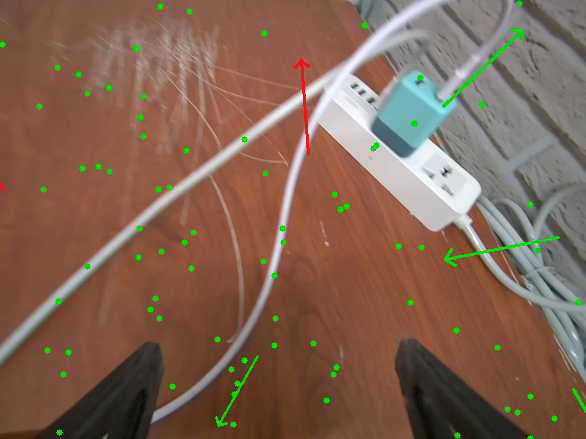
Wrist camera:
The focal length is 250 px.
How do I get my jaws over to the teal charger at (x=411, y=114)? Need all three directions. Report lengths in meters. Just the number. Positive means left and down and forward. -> -0.100, -0.066, 0.144
